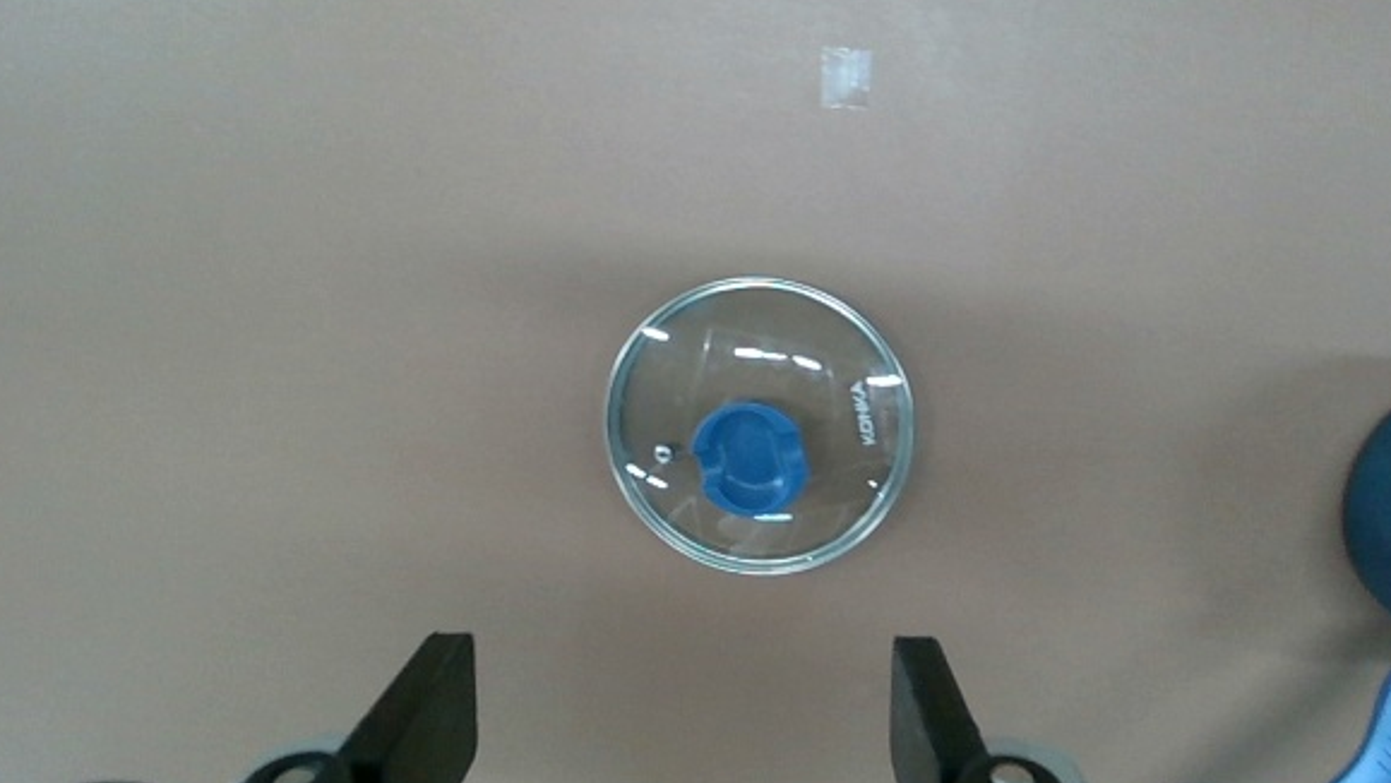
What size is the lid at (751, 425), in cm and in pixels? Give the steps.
Physical size ≈ 17.0 cm
Edge pixels: (606, 425), (911, 425)
Apparent size = 911 − 606 = 305 px
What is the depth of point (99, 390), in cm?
55.2
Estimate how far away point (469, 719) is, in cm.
15.8
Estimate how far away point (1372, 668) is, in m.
0.516
